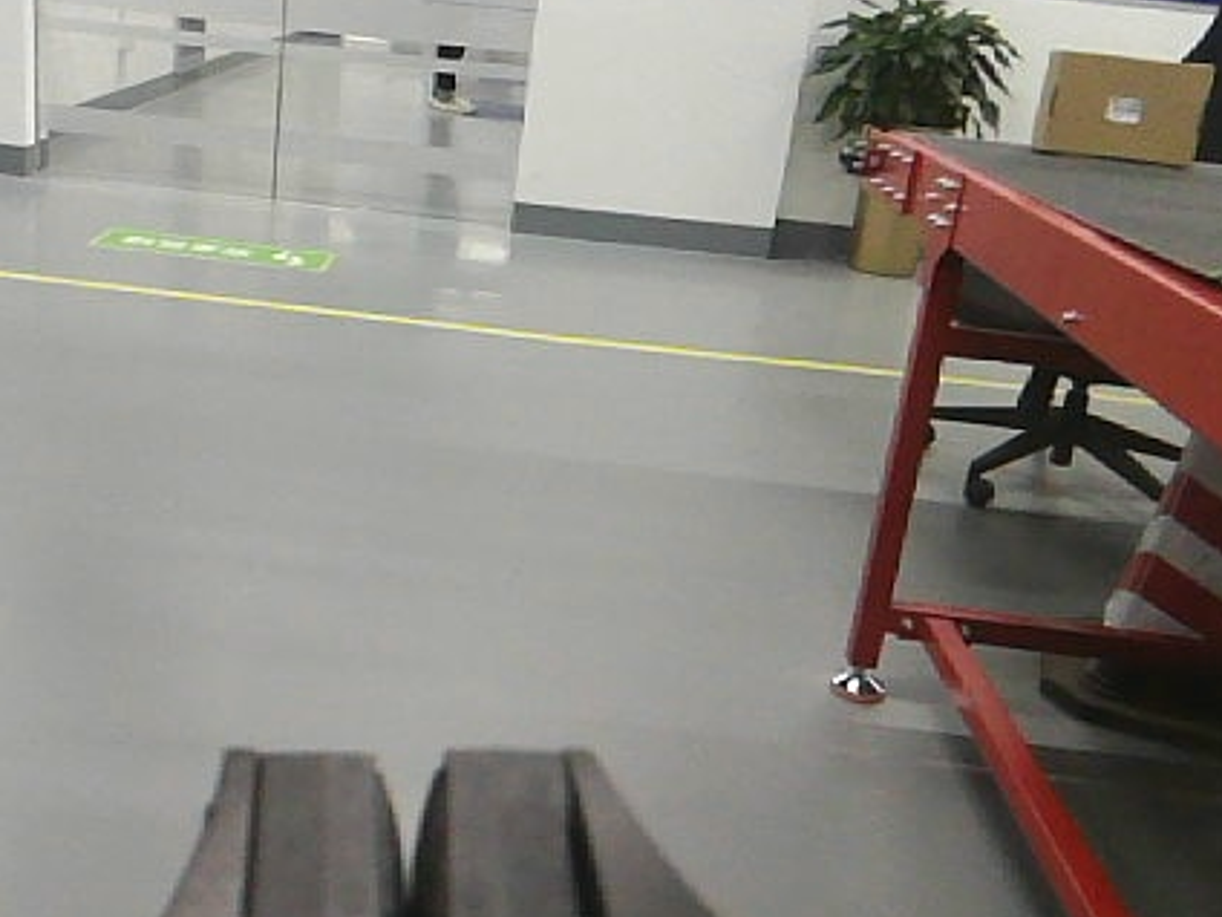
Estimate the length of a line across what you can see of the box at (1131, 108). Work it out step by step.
Real size ≈ 23.3 cm
Opposite edges: (1043, 98), (1200, 116)
Size in the image = √((1200 − 1043)² + (116 − 98)²) = 158 px
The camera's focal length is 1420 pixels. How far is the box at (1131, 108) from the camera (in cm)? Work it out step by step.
Depth = focal length × real size ÷ size in the image = 1420 × 23.3 ÷ 158 = 209.4 cm
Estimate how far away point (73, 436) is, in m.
2.86
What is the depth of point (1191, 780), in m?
2.00
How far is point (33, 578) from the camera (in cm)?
226.1
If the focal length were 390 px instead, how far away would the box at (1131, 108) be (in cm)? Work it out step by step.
Depth = focal length × real size ÷ size in the image = 390 × 23.3 ÷ 158 = 57.5 cm
